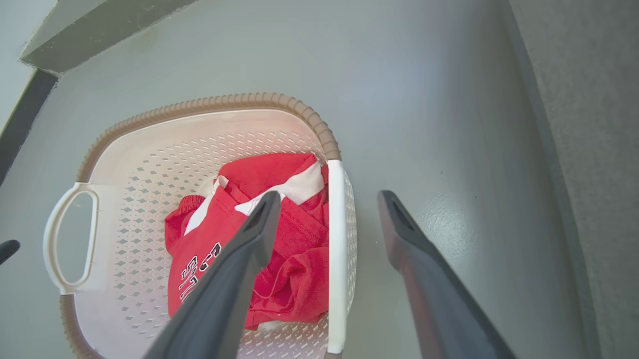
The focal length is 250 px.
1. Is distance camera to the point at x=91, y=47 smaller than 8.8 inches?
no
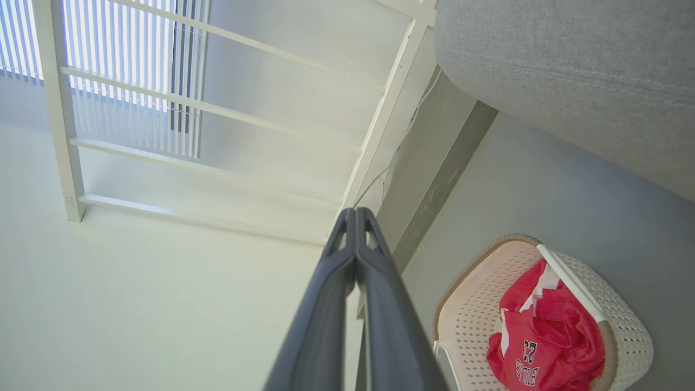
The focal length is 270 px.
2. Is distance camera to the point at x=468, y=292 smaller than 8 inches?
no
